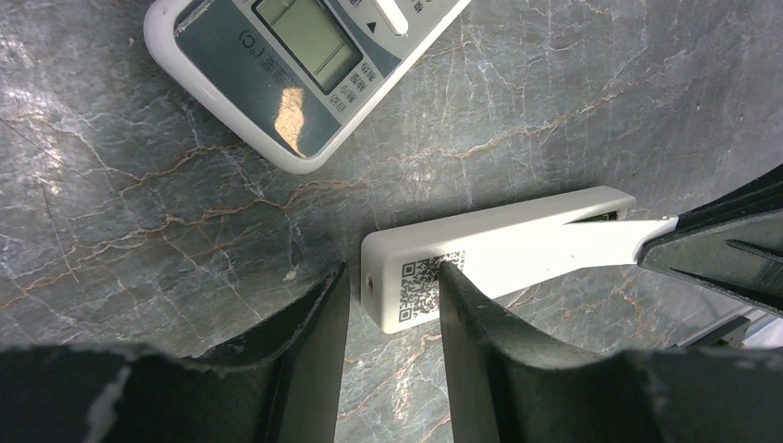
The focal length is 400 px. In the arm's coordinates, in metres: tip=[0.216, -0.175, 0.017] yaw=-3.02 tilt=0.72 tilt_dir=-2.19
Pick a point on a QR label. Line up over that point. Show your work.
QR label: at (419, 271)
Where the gripper would land: (392, 272)
Offset right in the image ~ 0.006 m
Offset up in the image ~ 0.002 m
Image right, in the arm's axes = (cos(yaw), sin(yaw)) = (cos(-3.02), sin(-3.02)) = (-0.993, -0.121)
Image up, in the arm's axes = (-sin(yaw), cos(yaw)) = (0.121, -0.993)
Move = offset right * image right + offset up * image up = 0.006 * (-0.993, -0.121) + 0.002 * (0.121, -0.993) = (-0.006, -0.003) m
Goal = tip + move = (0.216, -0.175) + (-0.006, -0.003) = (0.210, -0.178) m
Distance to move = sqrt((-0.006)**2 + (-0.003)**2) = 0.007 m
Lined up to begin with (within 0.02 m)? 0.007 < 0.02, so yes
